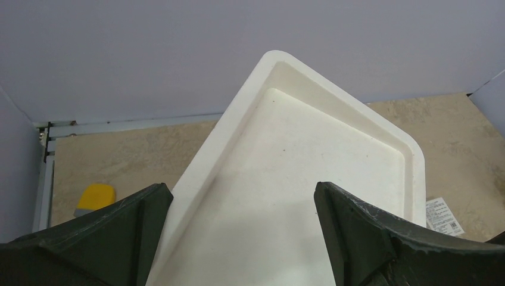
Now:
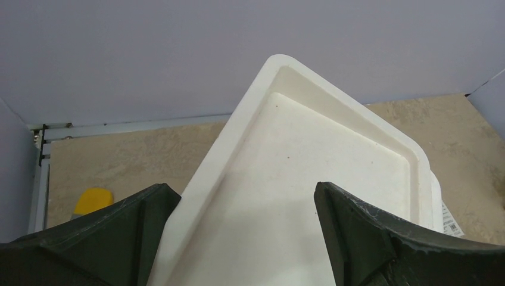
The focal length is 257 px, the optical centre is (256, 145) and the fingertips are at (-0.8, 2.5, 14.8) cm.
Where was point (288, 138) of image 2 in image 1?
[282, 131]
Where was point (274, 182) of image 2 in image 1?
[270, 173]
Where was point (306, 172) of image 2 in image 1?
[302, 165]
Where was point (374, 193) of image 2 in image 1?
[368, 186]
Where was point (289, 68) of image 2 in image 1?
[285, 64]
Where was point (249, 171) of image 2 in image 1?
[246, 166]
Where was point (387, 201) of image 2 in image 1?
[382, 193]
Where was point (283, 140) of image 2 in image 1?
[279, 135]
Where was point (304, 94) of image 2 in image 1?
[298, 89]
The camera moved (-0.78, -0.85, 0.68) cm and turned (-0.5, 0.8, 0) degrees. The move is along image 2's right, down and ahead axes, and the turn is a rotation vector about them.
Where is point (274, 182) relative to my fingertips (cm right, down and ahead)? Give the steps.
Same point in image 1: (270, 173)
Lens distortion: small
With the camera's turn undone = (270, 173) rotated by (0.5, -0.8, 0) degrees = (266, 171)
Shift in y = 171 - 182 = -11 px
Pixels from centre = 171 - 145 = 26 px
Depth = (focal length × move down - pixels from centre × move ahead) / shift = (257 × (-0.85) - 26 × 0.68) / (-11) = (-218.45 - 17.68) / (-11) = -236.13 / (-11) = 21.5 cm
Right of the camera = (x - centre x) × depth / focal length = (274 - 256) × 21.5 / 257 = 1.5 cm
Down from the camera = (y - centre y) × depth / focal length = (182 - 145) × 21.5 / 257 = 3.1 cm
Offset = (right, down, depth) - fingertips = (1.5, 3.1, 21.5) - (-0.8, 2.5, 14.8) = (2.3, 0.6, 6.7) cm
Between the fingers? no
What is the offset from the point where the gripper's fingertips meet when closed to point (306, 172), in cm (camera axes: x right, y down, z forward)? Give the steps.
Same point in image 1: (302, 165)
Lens distortion: small
With the camera's turn undone = (302, 165) rotated by (0.5, -0.8, 0) degrees = (298, 163)
Shift in y = 163 - 172 = -9 px, too small to triangulate
Depth by eye ≈ 22.7 cm
Right of the camera = (x - centre x) × depth / focal length = (306 - 256) × 22.7 / 257 = 4.4 cm
Down from the camera = (y - centre y) × depth / focal length = (172 - 145) × 22.7 / 257 = 2.4 cm
Offset = (right, down, depth) - fingertips = (4.4, 2.4, 22.7) - (-0.8, 2.5, 14.8) = (5.2, -0.1, 7.9) cm
Between the fingers? no
